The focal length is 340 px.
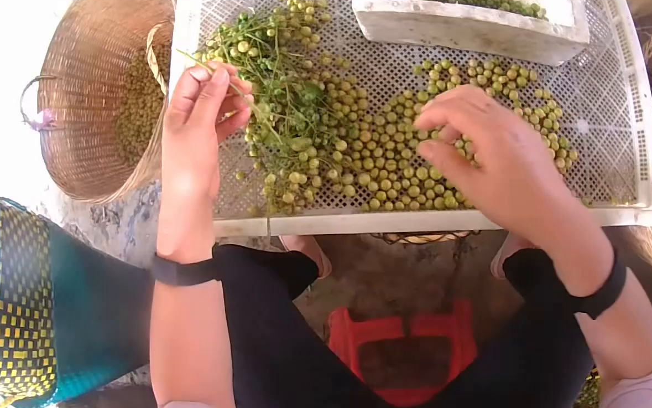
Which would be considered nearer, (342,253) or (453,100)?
(453,100)

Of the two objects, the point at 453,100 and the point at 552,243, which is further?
the point at 453,100

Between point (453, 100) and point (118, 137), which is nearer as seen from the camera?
point (453, 100)

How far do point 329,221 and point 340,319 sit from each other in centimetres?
55.0

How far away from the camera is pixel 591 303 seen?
201 millimetres

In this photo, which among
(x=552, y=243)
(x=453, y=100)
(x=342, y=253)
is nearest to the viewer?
(x=552, y=243)

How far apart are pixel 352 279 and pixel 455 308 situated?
302 millimetres

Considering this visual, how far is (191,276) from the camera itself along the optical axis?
1.658 feet

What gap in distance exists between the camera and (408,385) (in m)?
0.889

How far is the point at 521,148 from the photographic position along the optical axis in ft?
0.680

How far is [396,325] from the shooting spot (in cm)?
80.4

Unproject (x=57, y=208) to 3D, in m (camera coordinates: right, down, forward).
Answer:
(-1.295, -0.001, 1.267)

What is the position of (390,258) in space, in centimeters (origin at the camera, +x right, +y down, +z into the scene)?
(17.8, 14.8, 91.3)

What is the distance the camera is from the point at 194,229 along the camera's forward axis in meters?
0.285

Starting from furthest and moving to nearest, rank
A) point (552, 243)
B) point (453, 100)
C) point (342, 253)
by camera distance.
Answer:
point (342, 253), point (453, 100), point (552, 243)

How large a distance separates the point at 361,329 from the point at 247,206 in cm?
47.8

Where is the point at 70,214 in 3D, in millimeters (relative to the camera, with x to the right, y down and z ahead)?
(-1218, 29, 1289)

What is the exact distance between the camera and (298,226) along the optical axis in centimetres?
46.1

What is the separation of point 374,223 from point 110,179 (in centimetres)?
80.4

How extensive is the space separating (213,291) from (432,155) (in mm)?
233

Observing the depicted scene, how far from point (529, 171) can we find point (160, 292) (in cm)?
32.3

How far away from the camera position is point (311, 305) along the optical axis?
97.8 cm

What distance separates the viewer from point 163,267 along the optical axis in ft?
0.909
